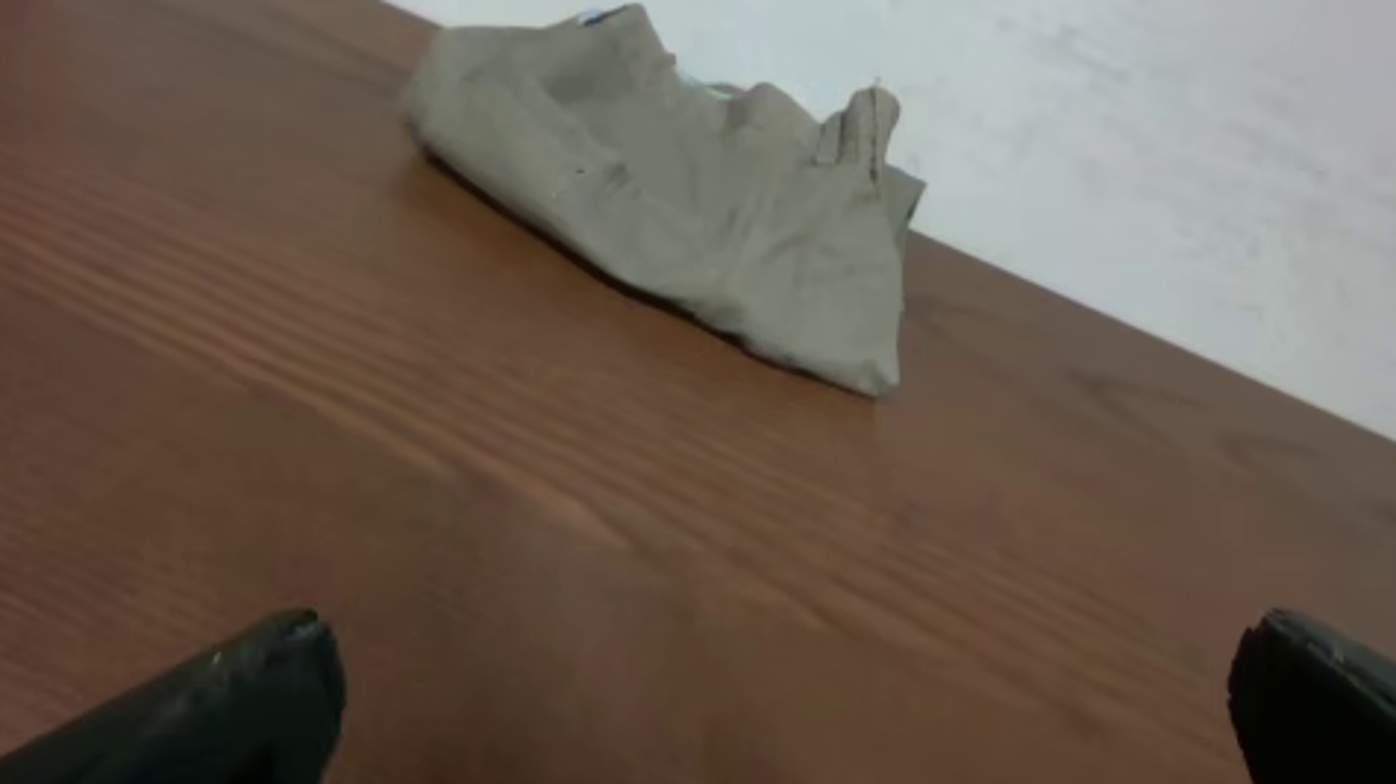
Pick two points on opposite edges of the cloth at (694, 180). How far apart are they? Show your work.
Real size ≈ 25.1 cm
Edges: (413, 85), (900, 251)
Apparent size = √((900 - 413)² + (251 - 85)²) = 515 px
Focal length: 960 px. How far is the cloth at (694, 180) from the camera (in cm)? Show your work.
Depth = focal length × real size / apparent size = 960 × 25.1 / 515 = 46.8 cm
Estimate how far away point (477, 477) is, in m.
0.324
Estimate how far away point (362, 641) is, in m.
0.262
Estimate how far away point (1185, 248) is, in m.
0.612
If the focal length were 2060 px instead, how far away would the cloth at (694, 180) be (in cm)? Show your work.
Depth = focal length × real size / apparent size = 2060 × 25.1 / 515 = 100.4 cm
